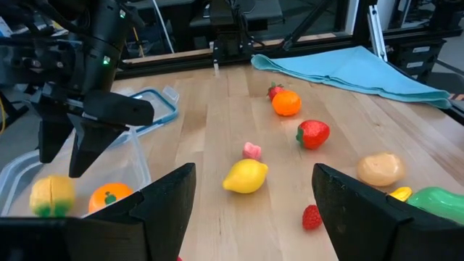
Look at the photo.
Of the red strawberry at (312,217) and the orange toy fruit at (286,101), is the red strawberry at (312,217) the one that isn't nearer the camera? no
To push the red strawberry at (312,217) off the farther of the photo's left and right edges, which side of it do I poke, left or right? right
